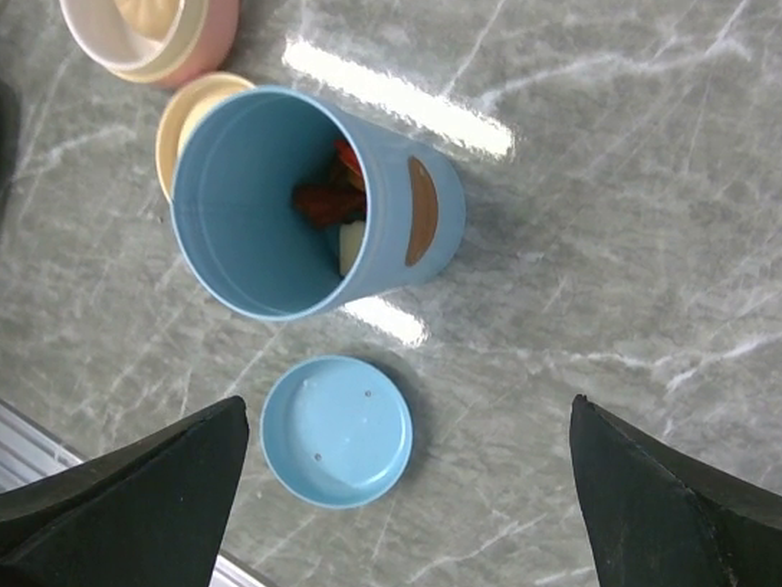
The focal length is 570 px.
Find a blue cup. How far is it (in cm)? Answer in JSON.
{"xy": [265, 141], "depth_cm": 30.3}
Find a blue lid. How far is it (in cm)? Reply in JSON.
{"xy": [335, 419], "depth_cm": 43.2}
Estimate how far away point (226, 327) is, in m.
0.464
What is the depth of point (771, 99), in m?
0.315
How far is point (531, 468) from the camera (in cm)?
40.3
